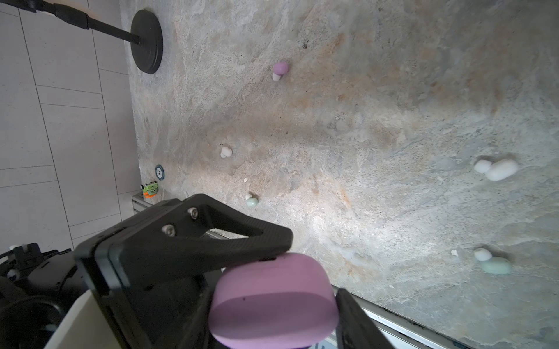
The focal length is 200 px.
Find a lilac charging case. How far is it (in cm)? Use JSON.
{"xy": [274, 309], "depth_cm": 8.4}
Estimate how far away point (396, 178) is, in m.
0.236
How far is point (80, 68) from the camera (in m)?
0.511
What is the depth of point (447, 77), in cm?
19.6
